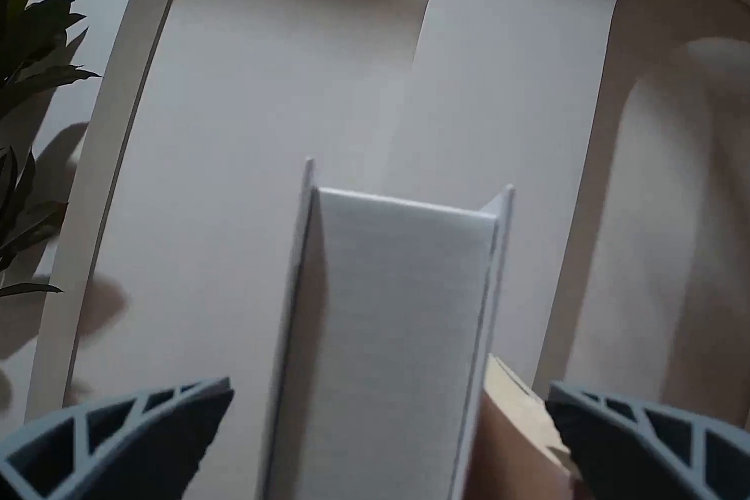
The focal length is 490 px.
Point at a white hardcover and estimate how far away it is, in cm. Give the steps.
Pixel: (380, 375)
Endpoints: (263, 449), (464, 482)
Size in pixels = √((464 − 263)² + (482 − 449)²) = 204 px
Actual size ≈ 4.0 cm
Distance from the camera = focal length × actual size ÷ size in pixels = 490 × 4.0 ÷ 204 = 9.6 cm
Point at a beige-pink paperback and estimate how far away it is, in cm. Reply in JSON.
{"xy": [525, 447], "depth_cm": 12.9}
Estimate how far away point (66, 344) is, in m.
1.348
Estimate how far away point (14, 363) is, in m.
1.204
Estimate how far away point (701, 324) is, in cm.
142.0
